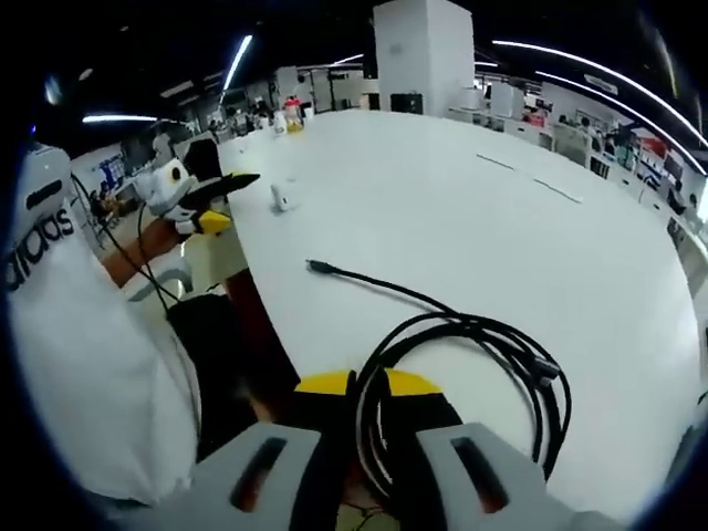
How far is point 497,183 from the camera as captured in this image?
1.254 ft

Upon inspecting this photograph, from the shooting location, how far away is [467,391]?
0.440 ft

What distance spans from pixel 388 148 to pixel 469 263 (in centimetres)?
46.1

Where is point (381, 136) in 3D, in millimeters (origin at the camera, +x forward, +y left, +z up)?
(683, -46, 442)

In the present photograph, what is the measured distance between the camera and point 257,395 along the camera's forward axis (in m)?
0.280

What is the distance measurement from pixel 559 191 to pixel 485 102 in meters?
2.784

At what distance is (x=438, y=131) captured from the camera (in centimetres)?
78.3

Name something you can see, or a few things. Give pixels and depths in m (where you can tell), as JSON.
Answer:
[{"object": "black cable", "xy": [476, 332]}, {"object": "white table", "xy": [465, 210], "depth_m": 0.303}, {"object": "little white charger adapter", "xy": [280, 197], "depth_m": 0.312}, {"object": "small plug", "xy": [319, 267], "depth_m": 0.225}]

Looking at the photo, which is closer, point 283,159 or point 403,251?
point 403,251

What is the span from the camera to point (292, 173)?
18.12 inches

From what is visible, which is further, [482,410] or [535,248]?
[535,248]

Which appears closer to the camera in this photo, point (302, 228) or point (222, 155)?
point (302, 228)

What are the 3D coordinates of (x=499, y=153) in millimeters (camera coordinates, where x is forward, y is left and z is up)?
(558, -399, 353)

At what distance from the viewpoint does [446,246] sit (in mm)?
247

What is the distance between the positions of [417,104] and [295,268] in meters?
3.175

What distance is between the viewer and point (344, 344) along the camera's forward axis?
169 mm

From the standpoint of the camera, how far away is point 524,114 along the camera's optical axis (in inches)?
74.68

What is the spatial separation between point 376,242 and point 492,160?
0.466 m
